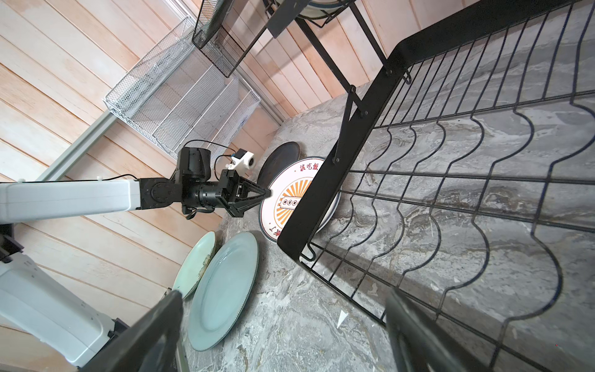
Comparing pixel (137, 100) with pixel (263, 197), the nearer to the camera is pixel (263, 197).
distance from pixel (443, 84) to pixel (513, 255) is roughly 0.269 meters
Out of pixel (478, 62) and pixel (513, 255), the one further from the camera is pixel (478, 62).
Pixel (149, 64) appears at a camera distance of 0.566 meters.
The direct distance between pixel (263, 197) and pixel (137, 100) works out to 0.446 meters.
The camera is separated from pixel (274, 286) by 0.354 meters.
From the viewpoint of this photo, pixel (443, 84) is 0.334 meters away.
